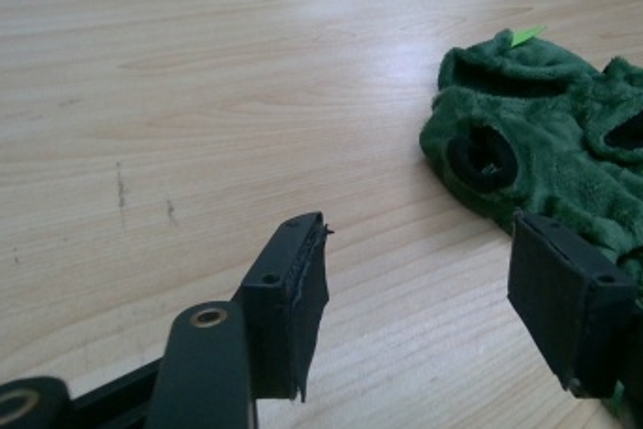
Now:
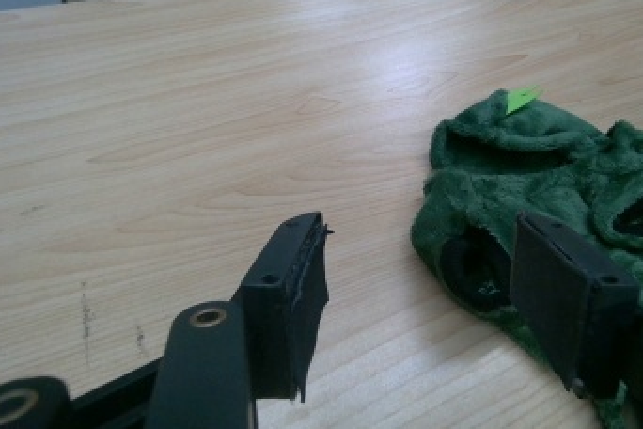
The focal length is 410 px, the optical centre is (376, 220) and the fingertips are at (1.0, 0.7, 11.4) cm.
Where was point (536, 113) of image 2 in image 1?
[539, 47]
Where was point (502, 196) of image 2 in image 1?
[504, 113]
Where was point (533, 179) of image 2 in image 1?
[533, 103]
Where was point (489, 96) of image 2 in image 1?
[496, 35]
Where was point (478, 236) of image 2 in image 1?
[482, 133]
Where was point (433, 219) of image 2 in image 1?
[440, 126]
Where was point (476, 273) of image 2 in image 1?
[480, 157]
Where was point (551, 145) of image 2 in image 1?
[551, 75]
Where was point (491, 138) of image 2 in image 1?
[496, 65]
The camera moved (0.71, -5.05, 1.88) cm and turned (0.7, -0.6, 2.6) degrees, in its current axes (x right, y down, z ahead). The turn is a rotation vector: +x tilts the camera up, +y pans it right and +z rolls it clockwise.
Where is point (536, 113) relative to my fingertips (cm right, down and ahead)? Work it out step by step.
In image 1: (539, 47)
Lens distortion: small
Corrected for the turn = (539, 47) rotated by (-0.7, 0.6, -2.6) degrees = (535, 45)
Shift in y = 45 − 113 = -68 px
Pixels from centre = 45 − 220 = -175 px
Depth = (focal length × move down − pixels from centre × move ahead) ÷ shift = (410 × (-5.05) − (-175) × 1.88) ÷ (-68) = (-2070.5 − (-329)) ÷ (-68) = -1741.5 ÷ (-68) = 25.6 cm
Right of the camera = (x − centre x) × depth ÷ focal length = (536 − 376) × 25.6 ÷ 410 = 10.0 cm
Down from the camera = (y − centre y) × depth ÷ focal length = (113 − 220) × 25.6 ÷ 410 = -6.7 cm
From the fingertips = (right, down, depth) − fingertips = (10.0, -6.7, 25.6) − (1.0, 0.7, 11.4) = (9.0, -7.4, 14.2) cm
Between the fingers? no
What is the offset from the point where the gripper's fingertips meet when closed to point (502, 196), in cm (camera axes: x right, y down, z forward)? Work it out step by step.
In image 1: (504, 113)
Lens distortion: small
Corrected for the turn = (504, 113) rotated by (-0.7, 0.6, -2.6) degrees = (503, 112)
Shift in y = 112 − 196 = -84 px
Pixels from centre = 112 − 220 = -108 px
Depth = (focal length × move down − pixels from centre × move ahead) ÷ shift = (410 × (-5.05) − (-108) × 1.88) ÷ (-84) = (-2070.5 − (-203.04)) ÷ (-84) = -1867.46 ÷ (-84) = 22.2 cm
Right of the camera = (x − centre x) × depth ÷ focal length = (502 − 376) × 22.2 ÷ 410 = 6.8 cm
Down from the camera = (y − centre y) × depth ÷ focal length = (196 − 220) × 22.2 ÷ 410 = -1.3 cm
From the fingertips = (right, down, depth) − fingertips = (6.8, -1.3, 22.2) − (1.0, 0.7, 11.4) = (5.8, -2.0, 10.8) cm
Between the fingers? no
